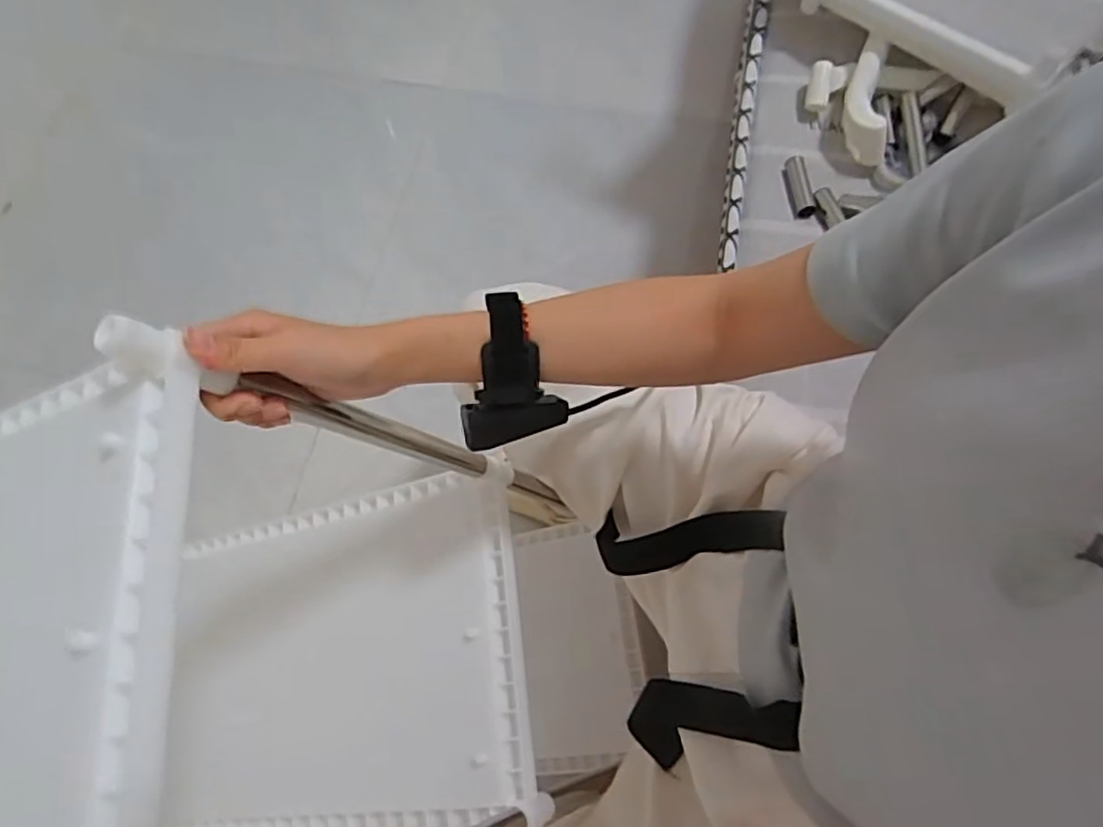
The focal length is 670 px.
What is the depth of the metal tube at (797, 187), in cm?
79.2
